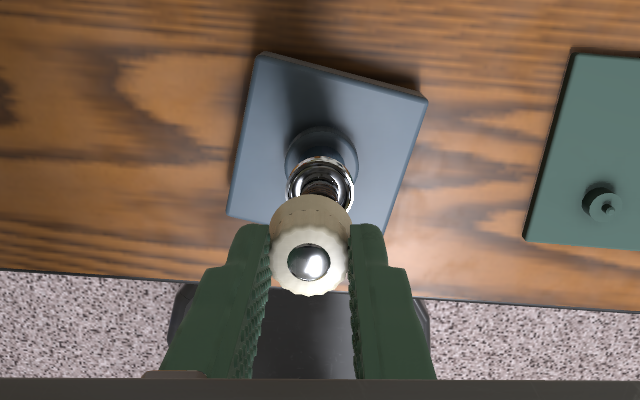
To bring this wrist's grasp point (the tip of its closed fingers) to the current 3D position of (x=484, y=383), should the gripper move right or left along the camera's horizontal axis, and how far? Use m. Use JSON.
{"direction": "right", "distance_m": 0.029}

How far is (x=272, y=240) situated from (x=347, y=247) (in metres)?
0.024

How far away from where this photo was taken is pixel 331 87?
0.237 m

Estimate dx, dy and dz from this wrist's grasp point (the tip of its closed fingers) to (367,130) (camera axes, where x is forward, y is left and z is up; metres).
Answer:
(0.082, -0.028, 0.053)

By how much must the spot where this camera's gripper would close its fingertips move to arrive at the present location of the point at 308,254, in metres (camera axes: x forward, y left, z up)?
(-0.011, 0.000, 0.000)

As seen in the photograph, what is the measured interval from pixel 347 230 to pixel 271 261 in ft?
0.094

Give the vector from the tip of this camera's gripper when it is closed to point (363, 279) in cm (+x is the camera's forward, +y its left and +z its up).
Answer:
(-3.7, -1.5, -0.4)

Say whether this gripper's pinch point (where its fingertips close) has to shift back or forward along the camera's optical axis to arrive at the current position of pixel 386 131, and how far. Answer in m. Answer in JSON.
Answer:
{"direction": "forward", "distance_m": 0.082}

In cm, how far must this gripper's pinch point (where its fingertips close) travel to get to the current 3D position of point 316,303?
80.3

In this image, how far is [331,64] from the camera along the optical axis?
0.258 m

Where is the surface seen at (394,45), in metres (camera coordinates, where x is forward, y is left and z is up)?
(0.254, -0.040, 0.082)

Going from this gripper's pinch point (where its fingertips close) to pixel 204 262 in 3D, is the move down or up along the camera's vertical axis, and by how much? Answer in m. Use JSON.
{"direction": "down", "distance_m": 0.023}

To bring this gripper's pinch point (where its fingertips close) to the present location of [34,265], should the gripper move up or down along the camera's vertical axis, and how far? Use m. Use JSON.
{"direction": "down", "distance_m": 0.026}

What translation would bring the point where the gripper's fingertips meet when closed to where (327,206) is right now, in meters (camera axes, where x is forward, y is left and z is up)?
(0.001, -0.006, 0.015)

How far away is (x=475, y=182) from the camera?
282 millimetres

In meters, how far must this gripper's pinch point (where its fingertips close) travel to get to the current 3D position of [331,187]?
0.044

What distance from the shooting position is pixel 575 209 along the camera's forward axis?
0.278 m

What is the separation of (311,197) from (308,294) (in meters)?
0.033

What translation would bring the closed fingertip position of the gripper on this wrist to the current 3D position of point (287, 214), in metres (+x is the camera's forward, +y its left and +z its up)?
(-0.001, 0.008, 0.012)

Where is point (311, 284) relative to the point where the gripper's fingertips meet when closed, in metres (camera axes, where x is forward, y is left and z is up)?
(-0.006, -0.001, -0.011)
